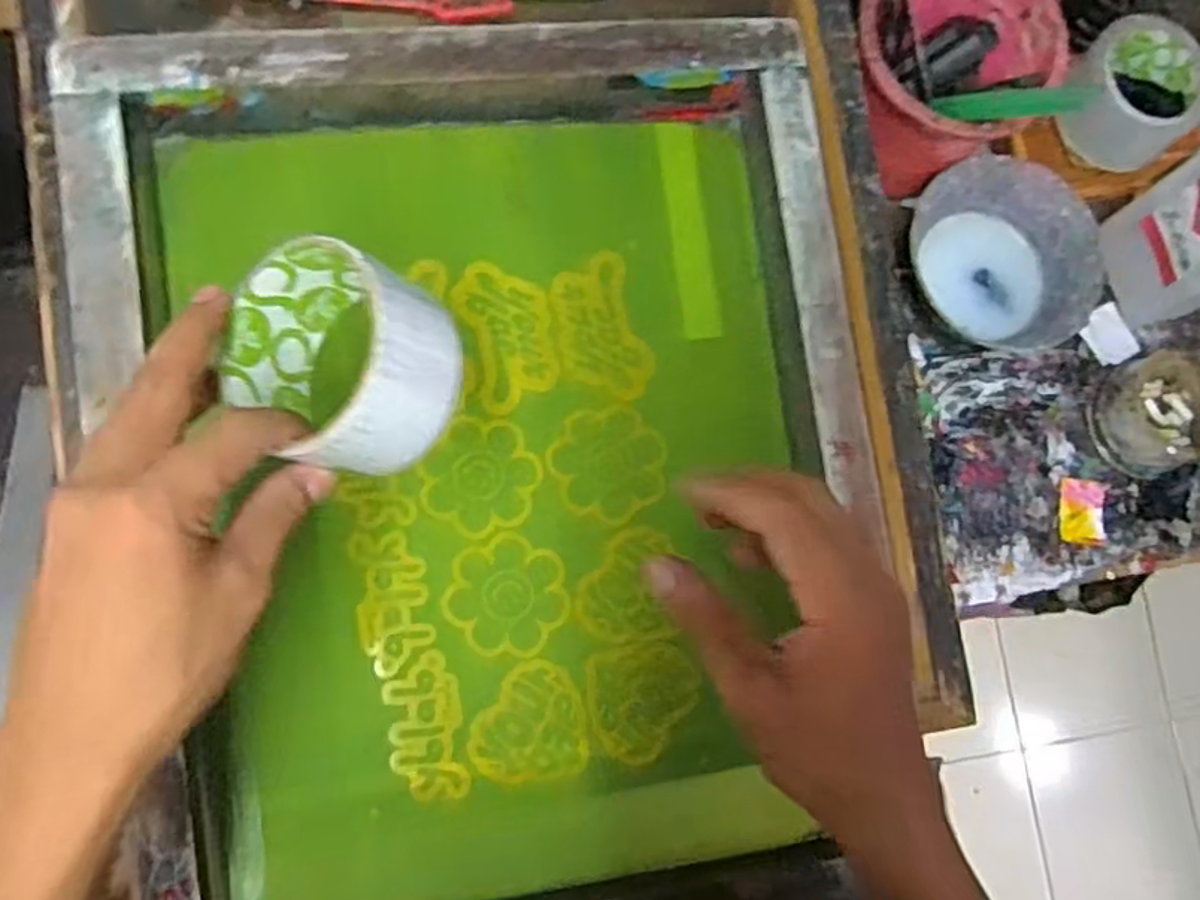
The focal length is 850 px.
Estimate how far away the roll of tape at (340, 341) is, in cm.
33.0
